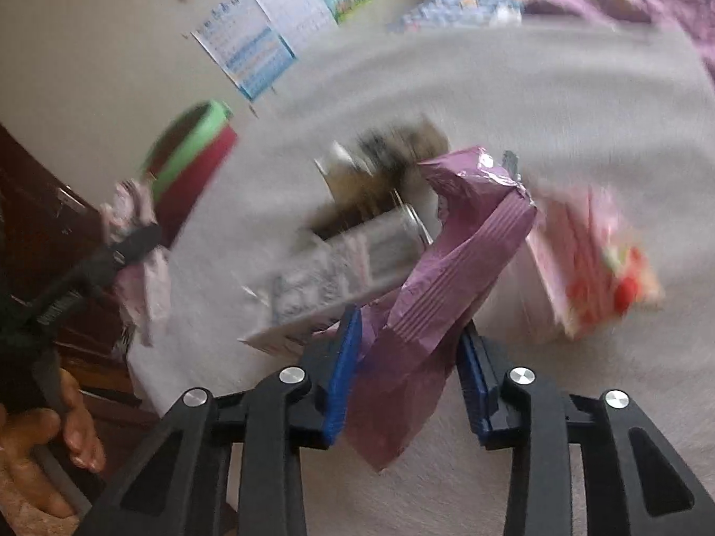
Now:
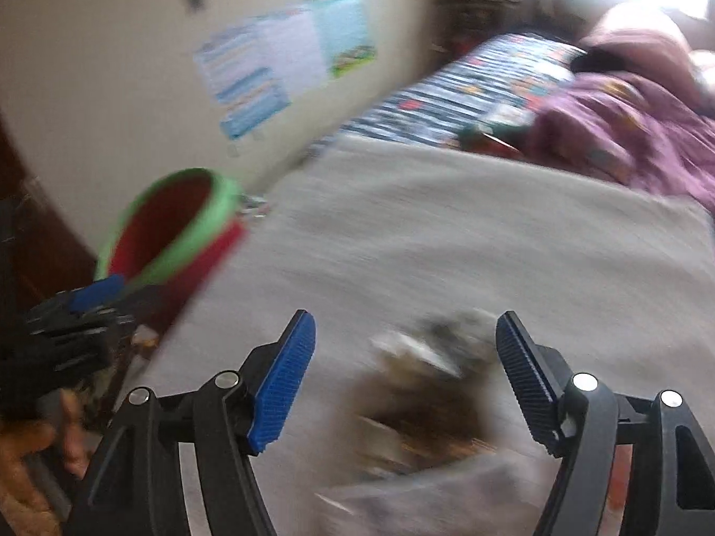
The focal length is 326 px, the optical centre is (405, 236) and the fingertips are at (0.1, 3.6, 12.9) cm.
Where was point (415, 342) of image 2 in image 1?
[347, 155]
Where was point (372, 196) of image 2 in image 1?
[340, 77]
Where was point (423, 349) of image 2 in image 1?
[352, 159]
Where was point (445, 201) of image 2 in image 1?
[406, 67]
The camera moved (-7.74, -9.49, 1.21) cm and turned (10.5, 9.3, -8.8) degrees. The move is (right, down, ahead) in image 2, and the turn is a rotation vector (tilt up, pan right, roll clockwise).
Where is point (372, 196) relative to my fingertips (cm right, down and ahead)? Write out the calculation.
In image 1: (340, 77)
Lens distortion: too large to triangulate
Estimated depth ≈ 36.0 cm
Right of the camera = (x − centre x) × depth / focal length = (372 − 405) × 36.0 / 326 = -3.6 cm
Down from the camera = (y − centre y) × depth / focal length = (196 − 236) × 36.0 / 326 = -4.4 cm
Offset = (right, down, depth) − fingertips = (-3.6, -4.4, 36.0) − (0.1, 3.6, 12.9) = (-3.7, -8.0, 23.1) cm
Between the fingers? no
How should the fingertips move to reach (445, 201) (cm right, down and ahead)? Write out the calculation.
In image 1: (406, 67)
Lens distortion: noticeable, but triangulation still works here
Corrected for the turn = (406, 67) rotated by (-10.5, -9.3, 8.8) degrees = (374, 134)
Parallax in x = 374 − 445 = -71 px
Pixels from centre = 374 − 405 = -31 px
Depth = (focal length × move right − pixels from centre × move ahead) / parallax = (326 × (-7.74) − (-31) × 1.21) / (-71) = (-2523.24 − (-37.51)) / (-71) = -2485.73 / (-71) = 35.0 cm
Right of the camera = (x − centre x) × depth / focal length = (445 − 405) × 35.0 / 326 = 4.3 cm
Down from the camera = (y − centre y) × depth / focal length = (201 − 236) × 35.0 / 326 = -3.8 cm
Offset = (right, down, depth) − fingertips = (4.3, -3.8, 35.0) − (0.1, 3.6, 12.9) = (4.2, -7.4, 22.1) cm
Between the fingers? no
